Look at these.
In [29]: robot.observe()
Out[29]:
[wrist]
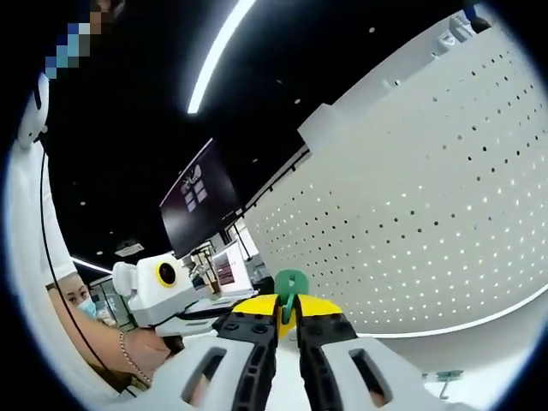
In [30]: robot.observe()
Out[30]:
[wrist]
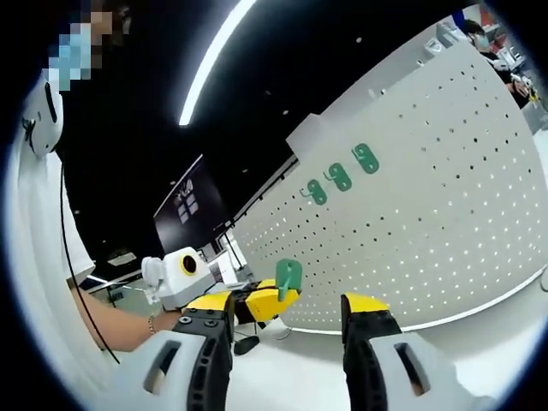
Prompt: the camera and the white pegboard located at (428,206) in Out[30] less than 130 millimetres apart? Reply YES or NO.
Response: NO.

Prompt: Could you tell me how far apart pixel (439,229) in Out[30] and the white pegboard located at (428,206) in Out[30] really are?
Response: 38 millimetres.

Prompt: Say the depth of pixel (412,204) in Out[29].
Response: 187 millimetres.

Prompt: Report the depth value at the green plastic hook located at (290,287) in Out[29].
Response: 119 millimetres.

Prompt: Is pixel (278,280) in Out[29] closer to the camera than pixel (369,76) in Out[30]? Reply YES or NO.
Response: YES.

